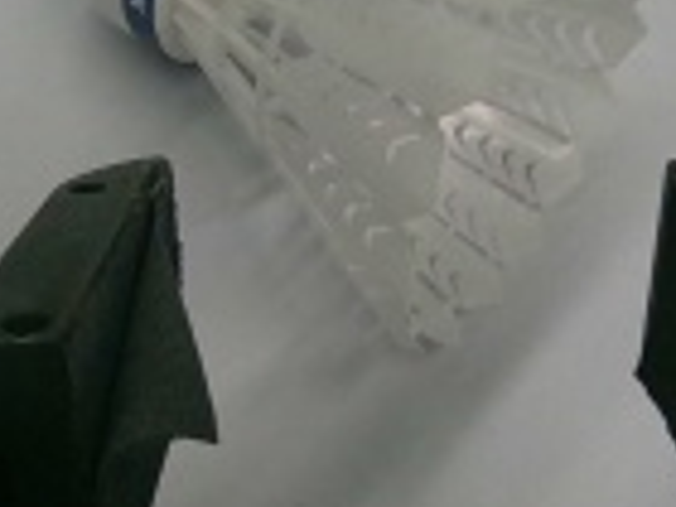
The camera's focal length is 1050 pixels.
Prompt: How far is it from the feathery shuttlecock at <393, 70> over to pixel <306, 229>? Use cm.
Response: I get 4.7 cm.

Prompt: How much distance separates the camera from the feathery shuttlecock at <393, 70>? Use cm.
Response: That's 11.9 cm.

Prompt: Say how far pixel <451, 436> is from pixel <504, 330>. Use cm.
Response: roughly 1.9 cm

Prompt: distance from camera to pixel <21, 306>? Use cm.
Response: Somewhere near 8.1 cm.

